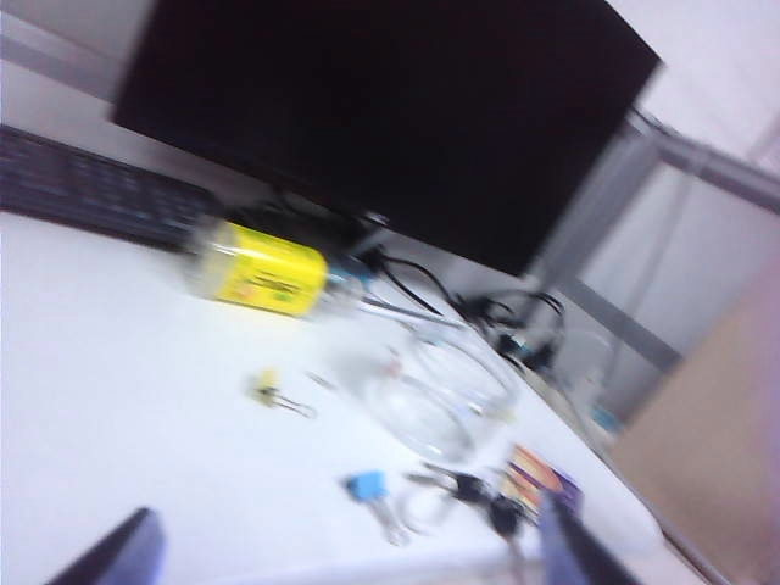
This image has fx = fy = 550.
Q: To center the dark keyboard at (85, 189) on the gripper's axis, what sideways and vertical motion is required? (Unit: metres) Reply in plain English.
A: The in-plane displacement from the gripper axis to the dark keyboard at (85, 189) amounts to 0.246 metres left and 0.064 metres down.
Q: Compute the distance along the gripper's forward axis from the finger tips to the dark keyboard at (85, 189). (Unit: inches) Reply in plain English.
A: The approach depth from the fingertips to the dark keyboard at (85, 189) is about 14.3 inches.
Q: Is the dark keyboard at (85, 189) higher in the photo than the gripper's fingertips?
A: Yes.
